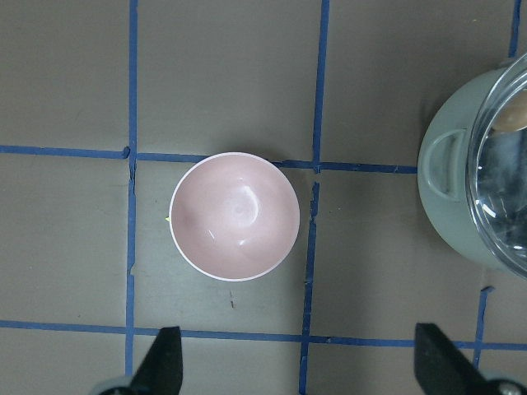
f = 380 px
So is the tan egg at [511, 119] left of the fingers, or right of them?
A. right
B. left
A.
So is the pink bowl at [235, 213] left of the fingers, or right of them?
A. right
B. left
B.
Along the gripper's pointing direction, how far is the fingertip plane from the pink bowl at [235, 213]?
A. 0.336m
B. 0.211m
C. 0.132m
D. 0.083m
A.
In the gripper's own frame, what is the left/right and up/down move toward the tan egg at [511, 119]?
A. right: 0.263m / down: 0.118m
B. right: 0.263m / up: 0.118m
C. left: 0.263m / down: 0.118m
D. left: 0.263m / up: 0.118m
B.
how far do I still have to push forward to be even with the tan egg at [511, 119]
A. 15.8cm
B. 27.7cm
B.
